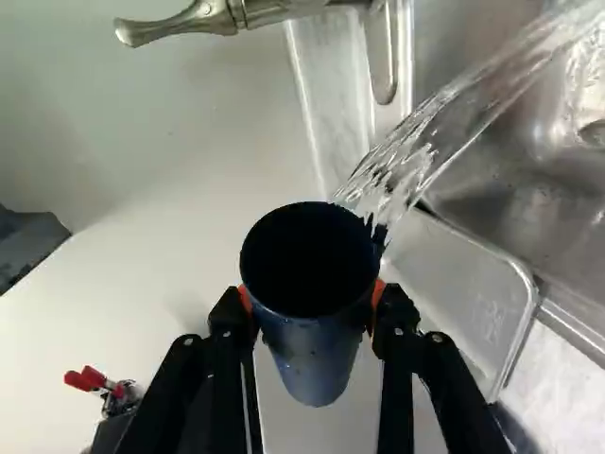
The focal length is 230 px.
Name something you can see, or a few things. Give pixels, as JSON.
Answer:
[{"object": "cup", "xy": [310, 346]}]

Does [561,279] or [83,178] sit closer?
[561,279]

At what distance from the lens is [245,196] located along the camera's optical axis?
42.6cm

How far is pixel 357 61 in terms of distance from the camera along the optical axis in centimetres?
34.3

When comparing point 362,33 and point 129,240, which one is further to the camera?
point 129,240

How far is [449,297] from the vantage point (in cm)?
32.6

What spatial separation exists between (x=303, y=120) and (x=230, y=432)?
41.0 cm

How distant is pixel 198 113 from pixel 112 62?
112mm

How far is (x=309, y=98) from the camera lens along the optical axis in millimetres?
360

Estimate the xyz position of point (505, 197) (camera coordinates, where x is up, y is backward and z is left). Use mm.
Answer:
(46, -258, -221)

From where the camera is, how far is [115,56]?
0.941ft

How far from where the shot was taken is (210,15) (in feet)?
0.710

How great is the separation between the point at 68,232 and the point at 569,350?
659 mm

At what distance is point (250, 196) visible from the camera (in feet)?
1.410

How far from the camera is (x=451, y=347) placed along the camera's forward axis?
115mm

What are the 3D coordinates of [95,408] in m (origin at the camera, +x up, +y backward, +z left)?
(-0.433, -0.557, 0.549)

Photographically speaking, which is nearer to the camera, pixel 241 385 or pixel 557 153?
pixel 241 385

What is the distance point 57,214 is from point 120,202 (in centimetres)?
9.3
